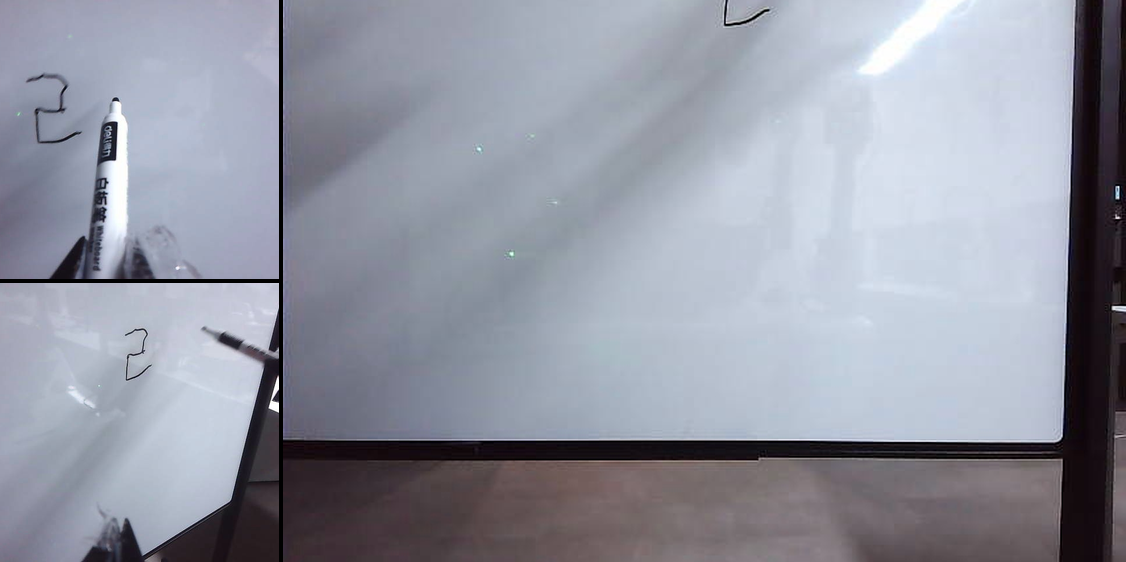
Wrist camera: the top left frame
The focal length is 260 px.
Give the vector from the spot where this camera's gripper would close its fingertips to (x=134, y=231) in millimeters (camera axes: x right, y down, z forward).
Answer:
(5, 63, 192)

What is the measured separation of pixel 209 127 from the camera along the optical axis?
0.712 ft

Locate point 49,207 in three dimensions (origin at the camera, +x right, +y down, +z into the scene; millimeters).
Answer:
(-97, 73, 283)

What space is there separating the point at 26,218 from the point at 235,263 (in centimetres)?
23.8

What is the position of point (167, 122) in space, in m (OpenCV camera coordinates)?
(0.023, -0.014, 0.219)

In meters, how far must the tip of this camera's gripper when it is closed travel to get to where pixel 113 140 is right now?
0.051

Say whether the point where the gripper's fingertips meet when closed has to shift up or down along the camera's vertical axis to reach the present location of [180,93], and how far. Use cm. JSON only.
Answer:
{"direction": "up", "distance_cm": 7.3}

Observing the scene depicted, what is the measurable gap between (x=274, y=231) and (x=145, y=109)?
0.183m

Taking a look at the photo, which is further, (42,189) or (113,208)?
(42,189)

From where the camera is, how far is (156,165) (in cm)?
24.2

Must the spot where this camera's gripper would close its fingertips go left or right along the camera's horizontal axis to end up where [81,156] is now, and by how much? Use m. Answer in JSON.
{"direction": "left", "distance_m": 0.043}

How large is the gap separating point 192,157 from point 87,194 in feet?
0.368

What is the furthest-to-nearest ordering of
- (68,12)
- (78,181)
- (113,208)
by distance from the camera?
(78,181) > (68,12) > (113,208)

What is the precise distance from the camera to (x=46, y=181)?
0.868ft

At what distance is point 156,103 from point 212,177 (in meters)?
0.089

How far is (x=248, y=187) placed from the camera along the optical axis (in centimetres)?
24.4

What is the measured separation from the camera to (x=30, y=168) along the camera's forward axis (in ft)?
0.844

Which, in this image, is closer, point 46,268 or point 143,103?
point 143,103

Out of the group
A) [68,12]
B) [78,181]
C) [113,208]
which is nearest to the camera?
[113,208]

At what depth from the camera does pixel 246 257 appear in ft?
0.958

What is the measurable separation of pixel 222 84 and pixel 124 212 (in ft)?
0.443

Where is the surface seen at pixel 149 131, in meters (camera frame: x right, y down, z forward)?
(0.009, -0.007, 0.225)

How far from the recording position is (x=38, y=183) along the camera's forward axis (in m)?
0.267

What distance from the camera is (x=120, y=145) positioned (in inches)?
5.18

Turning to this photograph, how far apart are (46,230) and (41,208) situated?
34 millimetres

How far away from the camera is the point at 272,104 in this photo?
203 mm
